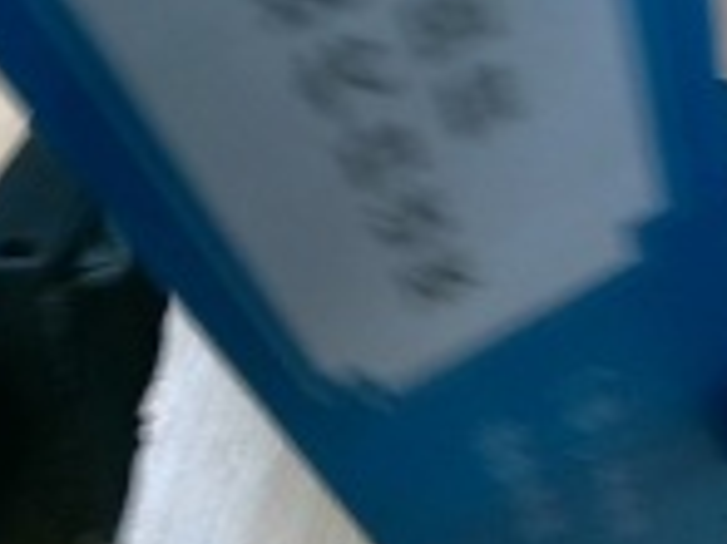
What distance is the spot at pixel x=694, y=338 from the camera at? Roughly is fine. 8 cm
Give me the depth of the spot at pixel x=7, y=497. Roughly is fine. 8 cm
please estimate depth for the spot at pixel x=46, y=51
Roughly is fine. 6 cm
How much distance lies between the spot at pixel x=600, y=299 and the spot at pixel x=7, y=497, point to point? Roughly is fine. 5 cm
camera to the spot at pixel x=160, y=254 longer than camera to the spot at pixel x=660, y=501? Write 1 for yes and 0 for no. 0
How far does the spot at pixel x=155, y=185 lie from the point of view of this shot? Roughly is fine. 6 cm
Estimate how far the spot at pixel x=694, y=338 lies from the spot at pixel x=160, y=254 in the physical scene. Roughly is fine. 4 cm
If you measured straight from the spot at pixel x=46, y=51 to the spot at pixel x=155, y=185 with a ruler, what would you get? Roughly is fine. 1 cm
